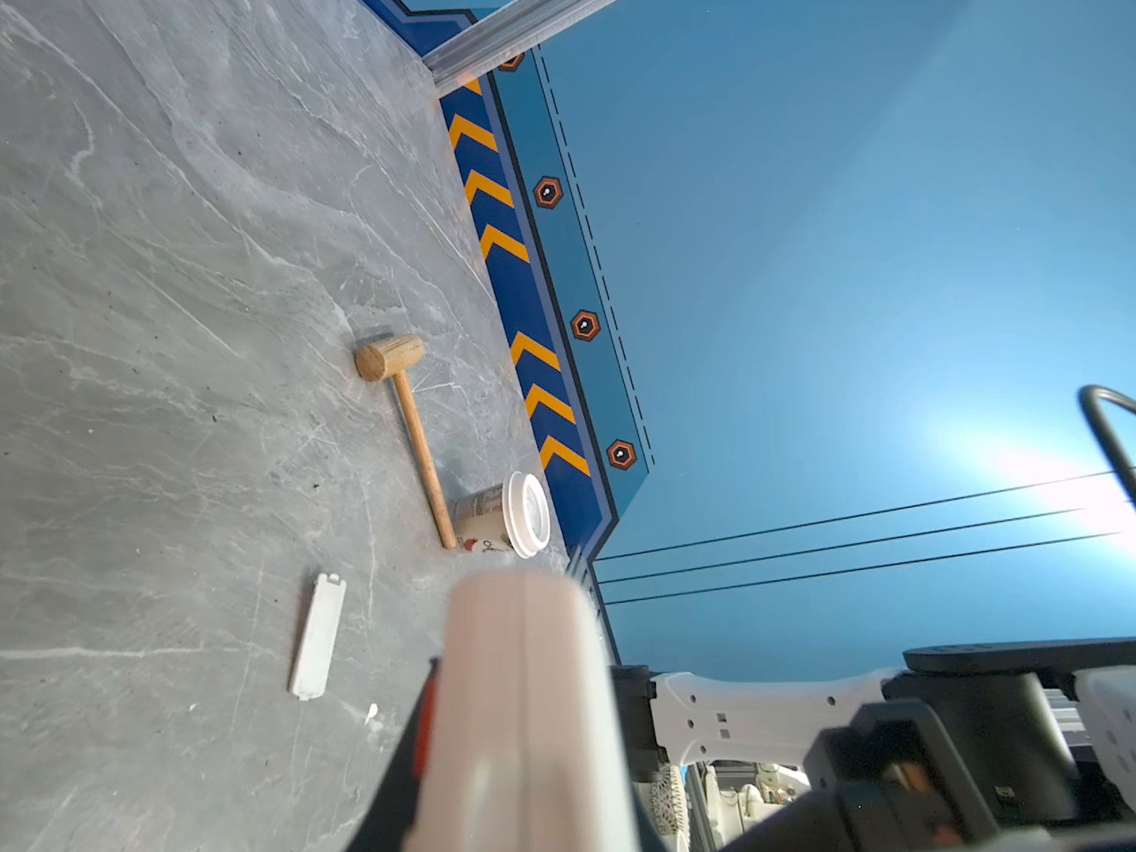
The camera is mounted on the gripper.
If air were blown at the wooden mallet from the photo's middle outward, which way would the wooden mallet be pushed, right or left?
Left
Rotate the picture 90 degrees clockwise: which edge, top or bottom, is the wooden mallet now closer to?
Top
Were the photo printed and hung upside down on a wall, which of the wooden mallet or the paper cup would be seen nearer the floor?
The wooden mallet
